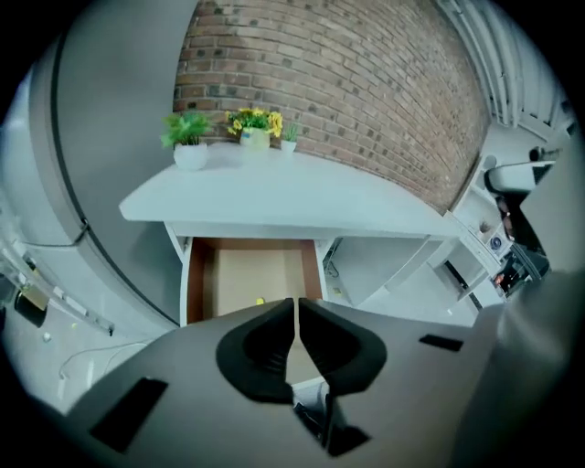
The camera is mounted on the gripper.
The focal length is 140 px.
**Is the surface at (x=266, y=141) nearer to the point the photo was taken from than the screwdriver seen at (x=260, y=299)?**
Nope.

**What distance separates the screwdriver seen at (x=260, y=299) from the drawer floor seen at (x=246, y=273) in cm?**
About 7.4 centimetres.

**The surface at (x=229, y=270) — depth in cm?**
About 32.6 centimetres.

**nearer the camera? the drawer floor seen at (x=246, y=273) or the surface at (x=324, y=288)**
The surface at (x=324, y=288).

